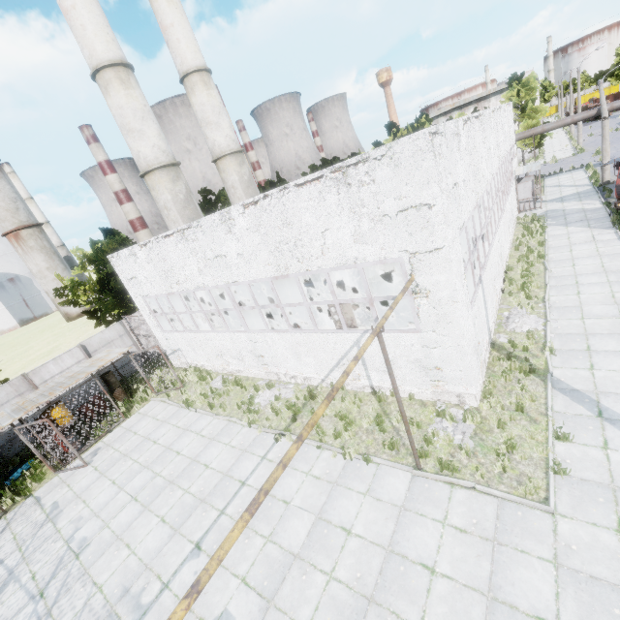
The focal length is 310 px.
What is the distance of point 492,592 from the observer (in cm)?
581

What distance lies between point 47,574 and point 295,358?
33.9 feet

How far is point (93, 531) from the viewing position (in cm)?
1043

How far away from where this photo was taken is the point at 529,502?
677cm

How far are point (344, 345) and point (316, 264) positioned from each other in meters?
3.20

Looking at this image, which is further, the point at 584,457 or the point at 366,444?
the point at 366,444

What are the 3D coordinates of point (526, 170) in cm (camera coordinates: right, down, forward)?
(1637, -1058, 2344)

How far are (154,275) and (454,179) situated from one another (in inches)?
571

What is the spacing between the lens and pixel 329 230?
9.29m

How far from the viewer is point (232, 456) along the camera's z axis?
11.3 meters

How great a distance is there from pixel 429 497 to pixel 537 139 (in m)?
34.2

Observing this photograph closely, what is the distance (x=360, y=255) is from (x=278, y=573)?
8.37 meters

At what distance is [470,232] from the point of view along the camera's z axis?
80.5 feet

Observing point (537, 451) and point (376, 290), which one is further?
point (376, 290)

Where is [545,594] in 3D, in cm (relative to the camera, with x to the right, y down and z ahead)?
(422, 509, 555)

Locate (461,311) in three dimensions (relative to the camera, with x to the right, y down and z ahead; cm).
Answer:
(413, 4, 844)

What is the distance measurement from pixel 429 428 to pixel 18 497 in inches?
686

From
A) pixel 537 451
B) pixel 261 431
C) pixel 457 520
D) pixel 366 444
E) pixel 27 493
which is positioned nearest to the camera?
pixel 457 520

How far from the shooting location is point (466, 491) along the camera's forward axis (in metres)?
7.55

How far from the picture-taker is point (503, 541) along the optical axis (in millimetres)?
6441

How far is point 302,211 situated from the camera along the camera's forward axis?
947cm

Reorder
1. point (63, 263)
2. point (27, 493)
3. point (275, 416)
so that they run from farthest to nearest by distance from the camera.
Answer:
point (63, 263) → point (27, 493) → point (275, 416)
